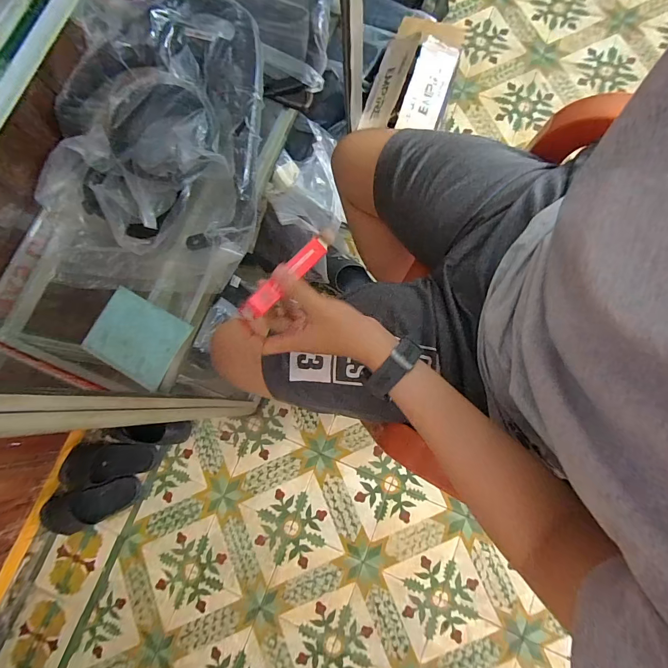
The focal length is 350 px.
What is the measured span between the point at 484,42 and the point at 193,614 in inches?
72.99

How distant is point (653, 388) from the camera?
0.175m

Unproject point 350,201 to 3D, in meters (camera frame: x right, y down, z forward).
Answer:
(0.031, -0.250, 0.665)

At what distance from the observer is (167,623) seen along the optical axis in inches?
34.12

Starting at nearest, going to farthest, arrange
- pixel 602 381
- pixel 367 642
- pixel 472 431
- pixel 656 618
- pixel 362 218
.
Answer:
pixel 656 618
pixel 602 381
pixel 472 431
pixel 362 218
pixel 367 642

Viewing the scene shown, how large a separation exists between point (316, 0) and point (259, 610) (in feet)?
4.131

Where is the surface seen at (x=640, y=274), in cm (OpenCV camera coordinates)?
(16.2, -3.1, 18.7)

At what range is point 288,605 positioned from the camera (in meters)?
0.870

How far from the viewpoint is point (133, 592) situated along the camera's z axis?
2.895 ft

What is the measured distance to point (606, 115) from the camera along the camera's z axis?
16.76 inches

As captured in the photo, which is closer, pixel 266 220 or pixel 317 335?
pixel 317 335

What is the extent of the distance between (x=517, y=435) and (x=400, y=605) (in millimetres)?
719

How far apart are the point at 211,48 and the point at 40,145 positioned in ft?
1.148

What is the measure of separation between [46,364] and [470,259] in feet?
2.150

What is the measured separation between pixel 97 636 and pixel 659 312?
4.105ft

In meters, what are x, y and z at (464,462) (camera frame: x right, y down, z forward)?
(0.117, 0.116, 0.319)

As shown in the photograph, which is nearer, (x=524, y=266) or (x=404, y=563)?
(x=524, y=266)

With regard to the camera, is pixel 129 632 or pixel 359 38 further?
pixel 129 632

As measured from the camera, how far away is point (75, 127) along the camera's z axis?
23.20 inches

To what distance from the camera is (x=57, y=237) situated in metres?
0.602

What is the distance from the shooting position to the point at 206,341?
835mm

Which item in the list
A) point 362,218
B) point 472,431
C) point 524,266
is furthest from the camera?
point 362,218

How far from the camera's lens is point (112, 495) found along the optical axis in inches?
36.15
